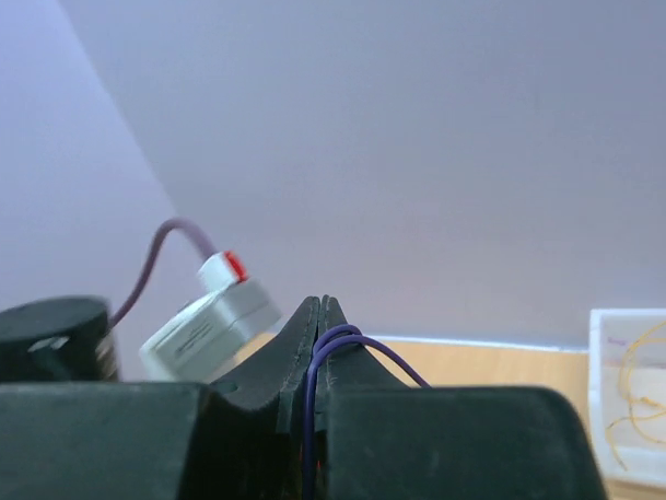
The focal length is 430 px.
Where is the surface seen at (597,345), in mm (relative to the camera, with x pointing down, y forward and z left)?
(99, 443, -275)

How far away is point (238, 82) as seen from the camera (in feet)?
1.956

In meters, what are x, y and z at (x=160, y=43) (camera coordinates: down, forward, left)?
(-0.300, 0.625, 0.251)

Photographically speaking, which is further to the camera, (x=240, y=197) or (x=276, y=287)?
(x=276, y=287)

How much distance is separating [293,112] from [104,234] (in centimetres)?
39.8

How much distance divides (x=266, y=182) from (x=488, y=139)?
1.106 ft

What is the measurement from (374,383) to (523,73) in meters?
0.442

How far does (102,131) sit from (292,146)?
36.8 centimetres

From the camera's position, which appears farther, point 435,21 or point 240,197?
point 240,197

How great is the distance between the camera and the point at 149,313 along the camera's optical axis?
78.1 centimetres

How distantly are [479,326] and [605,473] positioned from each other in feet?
0.848

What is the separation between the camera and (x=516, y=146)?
1.523 ft

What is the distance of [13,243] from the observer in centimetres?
62.4

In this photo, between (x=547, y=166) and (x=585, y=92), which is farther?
(x=547, y=166)

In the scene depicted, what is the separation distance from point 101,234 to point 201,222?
16.8 cm

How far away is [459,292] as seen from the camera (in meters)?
0.601

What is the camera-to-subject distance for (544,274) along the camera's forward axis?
0.525 metres

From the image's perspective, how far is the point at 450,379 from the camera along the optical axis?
585 millimetres

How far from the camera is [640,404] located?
447 mm

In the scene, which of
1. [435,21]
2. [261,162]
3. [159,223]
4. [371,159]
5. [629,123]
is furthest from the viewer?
[159,223]

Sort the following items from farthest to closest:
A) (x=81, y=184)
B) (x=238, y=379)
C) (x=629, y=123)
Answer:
(x=81, y=184)
(x=629, y=123)
(x=238, y=379)

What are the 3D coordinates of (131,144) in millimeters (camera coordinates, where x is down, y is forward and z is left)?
(-190, 782, 365)

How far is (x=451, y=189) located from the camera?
0.528 meters
